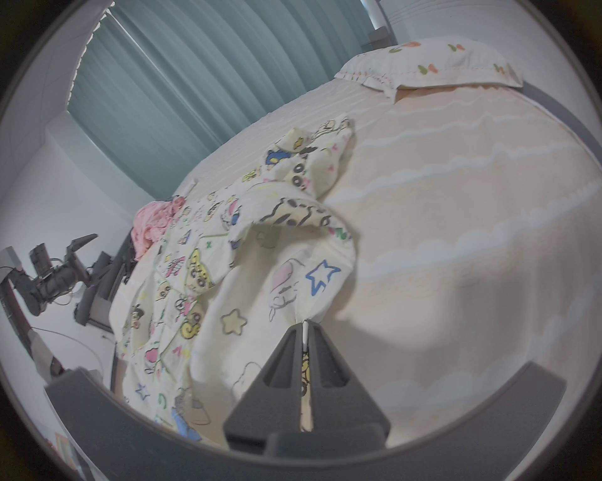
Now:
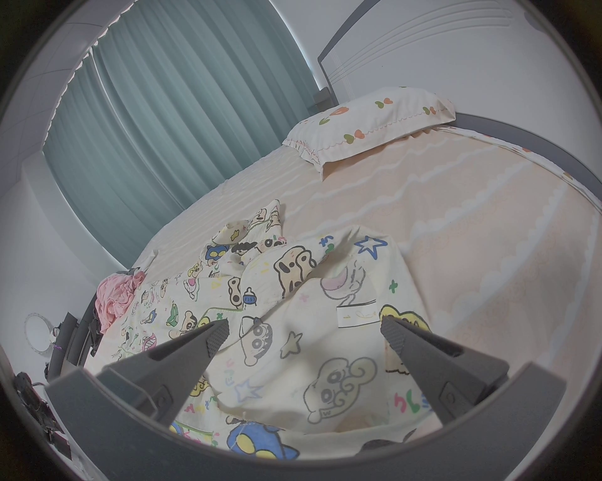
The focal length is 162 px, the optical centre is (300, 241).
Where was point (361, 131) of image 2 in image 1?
[434, 66]
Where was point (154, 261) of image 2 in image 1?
[195, 187]
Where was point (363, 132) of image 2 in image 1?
[436, 68]
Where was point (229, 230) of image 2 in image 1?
[295, 134]
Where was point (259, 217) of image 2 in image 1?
[326, 127]
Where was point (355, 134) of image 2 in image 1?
[428, 67]
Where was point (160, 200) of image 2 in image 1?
[197, 136]
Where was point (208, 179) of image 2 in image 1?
[249, 114]
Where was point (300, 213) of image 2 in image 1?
[374, 124]
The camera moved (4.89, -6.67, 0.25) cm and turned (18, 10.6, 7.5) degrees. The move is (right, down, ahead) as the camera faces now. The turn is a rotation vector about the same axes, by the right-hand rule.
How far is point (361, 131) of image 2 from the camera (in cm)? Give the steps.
Match in image 1: (434, 66)
Lens distortion: too large to triangulate
Estimated depth ≈ 28.4 cm
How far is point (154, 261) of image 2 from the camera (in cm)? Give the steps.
Match in image 1: (195, 187)
Lens distortion: too large to triangulate
Estimated depth ≈ 54.6 cm
